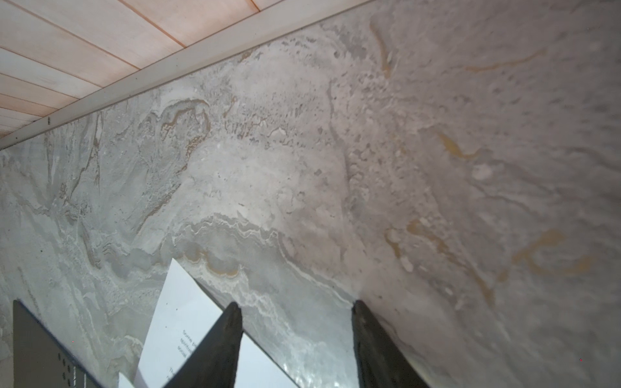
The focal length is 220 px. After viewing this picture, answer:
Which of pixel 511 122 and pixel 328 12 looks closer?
pixel 511 122

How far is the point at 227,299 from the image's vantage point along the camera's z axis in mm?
133

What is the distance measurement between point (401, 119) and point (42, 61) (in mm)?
317

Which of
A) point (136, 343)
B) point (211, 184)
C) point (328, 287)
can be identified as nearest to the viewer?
point (328, 287)

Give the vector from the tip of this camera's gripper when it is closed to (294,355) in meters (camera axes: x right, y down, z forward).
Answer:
(0.000, 0.029, 0.017)

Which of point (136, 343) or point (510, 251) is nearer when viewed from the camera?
point (510, 251)

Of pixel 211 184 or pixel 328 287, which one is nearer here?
pixel 328 287

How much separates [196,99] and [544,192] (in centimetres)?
17.5

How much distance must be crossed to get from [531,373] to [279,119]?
5.24 inches

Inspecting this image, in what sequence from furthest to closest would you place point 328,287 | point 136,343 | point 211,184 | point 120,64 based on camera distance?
point 120,64
point 136,343
point 211,184
point 328,287

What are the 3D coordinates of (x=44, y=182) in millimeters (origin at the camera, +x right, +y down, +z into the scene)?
(-331, -9, 284)

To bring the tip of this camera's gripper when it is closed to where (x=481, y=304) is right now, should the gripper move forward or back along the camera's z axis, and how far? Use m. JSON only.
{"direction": "back", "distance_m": 0.018}

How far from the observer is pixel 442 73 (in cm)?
8.2

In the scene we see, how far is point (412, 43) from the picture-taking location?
87 millimetres

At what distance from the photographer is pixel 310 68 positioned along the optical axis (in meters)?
0.107

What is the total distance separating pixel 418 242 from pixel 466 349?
0.124 feet

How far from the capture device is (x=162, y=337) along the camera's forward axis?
16.4 cm

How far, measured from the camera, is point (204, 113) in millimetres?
142

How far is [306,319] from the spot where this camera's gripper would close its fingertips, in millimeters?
19

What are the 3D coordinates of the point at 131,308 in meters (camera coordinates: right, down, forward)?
(-0.140, 0.094, 0.184)

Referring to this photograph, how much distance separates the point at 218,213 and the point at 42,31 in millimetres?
199

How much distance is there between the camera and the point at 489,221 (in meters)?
0.076

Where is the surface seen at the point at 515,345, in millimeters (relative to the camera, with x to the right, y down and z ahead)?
(73, 49, 73)

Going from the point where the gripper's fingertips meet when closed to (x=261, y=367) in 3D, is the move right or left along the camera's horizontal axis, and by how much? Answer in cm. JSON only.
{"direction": "left", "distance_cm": 1.8}

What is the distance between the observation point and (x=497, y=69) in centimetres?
7.5

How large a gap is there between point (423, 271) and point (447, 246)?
0.041 ft

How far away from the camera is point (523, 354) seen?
72 millimetres
